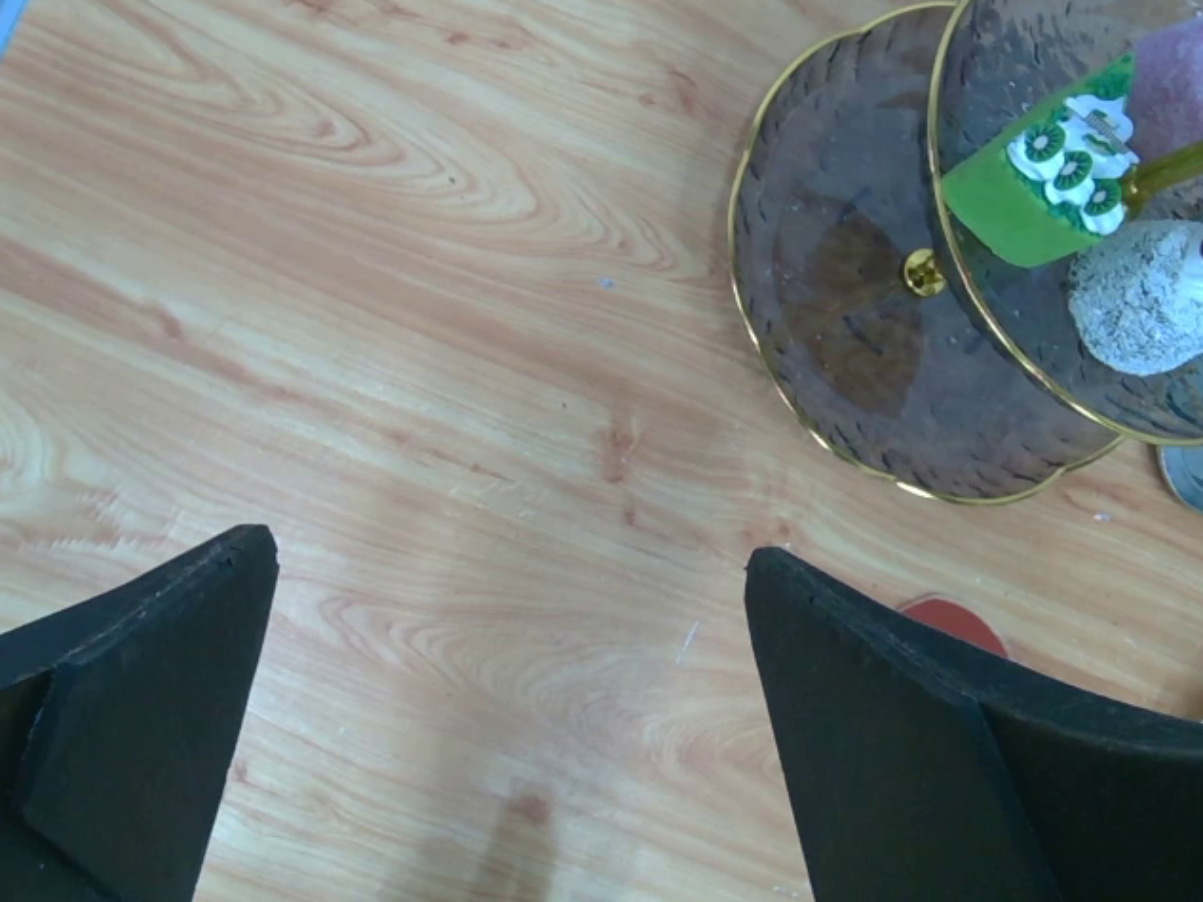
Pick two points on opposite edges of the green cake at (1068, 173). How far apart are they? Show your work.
Physical span: about 4.7 cm
Opposite edges: (1028, 113), (1108, 233)
Span in the image = sqrt((1108 - 1028)^2 + (233 - 113)^2) = 144 px
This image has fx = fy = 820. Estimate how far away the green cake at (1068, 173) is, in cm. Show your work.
Depth = focal length * physical span / span in the image = 820 * 4.7 / 144 = 26.8 cm
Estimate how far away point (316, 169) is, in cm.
37.5
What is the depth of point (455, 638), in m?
0.373
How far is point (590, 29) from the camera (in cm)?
39.8
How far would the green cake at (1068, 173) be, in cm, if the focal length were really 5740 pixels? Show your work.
Depth = focal length * physical span / span in the image = 5740 * 4.7 / 144 = 187.3 cm
